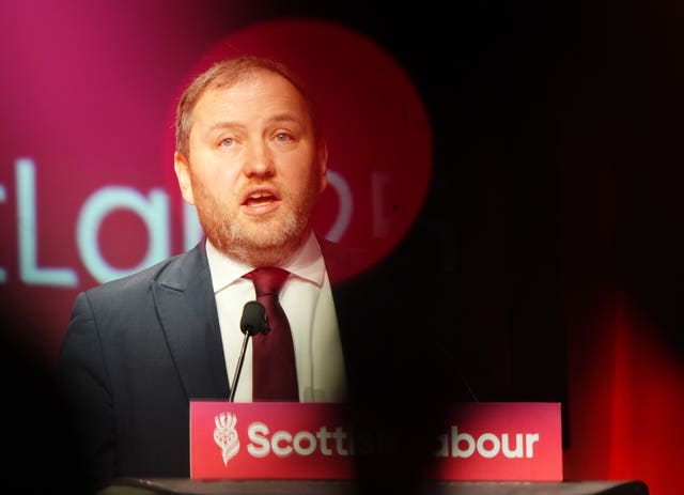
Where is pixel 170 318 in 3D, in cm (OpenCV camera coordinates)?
(-58, 24, 637)

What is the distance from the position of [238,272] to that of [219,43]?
0.81 meters

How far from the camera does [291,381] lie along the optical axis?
6.37 meters

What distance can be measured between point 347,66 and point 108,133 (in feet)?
3.00

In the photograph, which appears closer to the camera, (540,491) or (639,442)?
(540,491)

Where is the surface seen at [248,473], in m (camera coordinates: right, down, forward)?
(-0.30, 0.73, 6.12)

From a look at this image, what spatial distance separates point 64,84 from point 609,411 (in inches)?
90.5

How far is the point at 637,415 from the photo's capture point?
697 centimetres

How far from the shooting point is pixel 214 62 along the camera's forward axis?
259 inches

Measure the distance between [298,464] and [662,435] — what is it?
1.52 metres

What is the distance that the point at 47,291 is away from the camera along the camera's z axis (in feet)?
20.9

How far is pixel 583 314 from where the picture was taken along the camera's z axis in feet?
22.8

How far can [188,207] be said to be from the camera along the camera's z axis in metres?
6.53

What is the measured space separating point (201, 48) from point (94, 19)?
0.39 metres

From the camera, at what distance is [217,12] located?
6.68m

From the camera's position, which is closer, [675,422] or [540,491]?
[540,491]

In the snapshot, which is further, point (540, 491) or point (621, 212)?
point (621, 212)

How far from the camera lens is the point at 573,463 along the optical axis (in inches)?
267

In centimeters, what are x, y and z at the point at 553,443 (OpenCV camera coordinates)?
(70, 65, 626)

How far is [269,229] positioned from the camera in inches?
257

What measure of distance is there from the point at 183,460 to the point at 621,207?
196 centimetres
